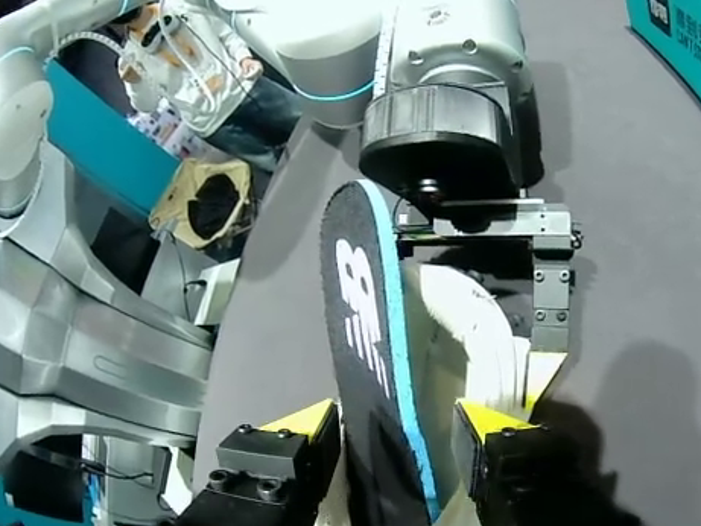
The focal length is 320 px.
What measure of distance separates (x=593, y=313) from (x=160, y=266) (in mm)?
1154

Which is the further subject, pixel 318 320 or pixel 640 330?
pixel 318 320

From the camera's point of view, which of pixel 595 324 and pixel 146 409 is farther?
pixel 146 409

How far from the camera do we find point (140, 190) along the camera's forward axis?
1.777 m

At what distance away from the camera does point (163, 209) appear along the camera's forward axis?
1859mm

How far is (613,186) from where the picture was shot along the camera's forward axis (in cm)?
18.6

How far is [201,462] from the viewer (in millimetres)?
329

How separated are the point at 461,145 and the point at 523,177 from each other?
175 mm

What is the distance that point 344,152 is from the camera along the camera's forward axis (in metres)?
0.435

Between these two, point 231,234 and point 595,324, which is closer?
point 595,324

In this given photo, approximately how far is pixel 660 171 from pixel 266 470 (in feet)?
1.029

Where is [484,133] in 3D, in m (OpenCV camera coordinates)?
(0.049, -0.051, 0.108)

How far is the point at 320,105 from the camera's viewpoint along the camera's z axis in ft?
0.984

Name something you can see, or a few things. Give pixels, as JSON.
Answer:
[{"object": "insole", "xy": [367, 347]}]

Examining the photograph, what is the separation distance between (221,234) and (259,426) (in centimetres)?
162.2

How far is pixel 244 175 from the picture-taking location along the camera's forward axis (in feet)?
5.974

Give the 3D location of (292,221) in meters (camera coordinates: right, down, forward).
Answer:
(-0.078, -0.056, 0.427)

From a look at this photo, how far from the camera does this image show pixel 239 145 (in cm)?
125.1
